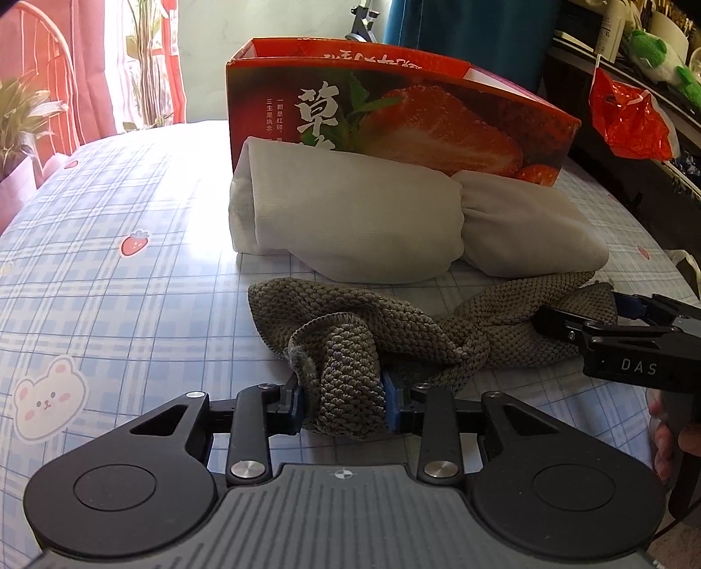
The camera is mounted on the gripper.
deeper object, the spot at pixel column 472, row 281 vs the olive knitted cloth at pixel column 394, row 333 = the spot at pixel column 472, row 281
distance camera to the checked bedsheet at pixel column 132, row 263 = 21 cm
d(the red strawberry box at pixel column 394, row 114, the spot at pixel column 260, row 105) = 9 cm
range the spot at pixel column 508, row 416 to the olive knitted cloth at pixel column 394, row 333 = 7 cm
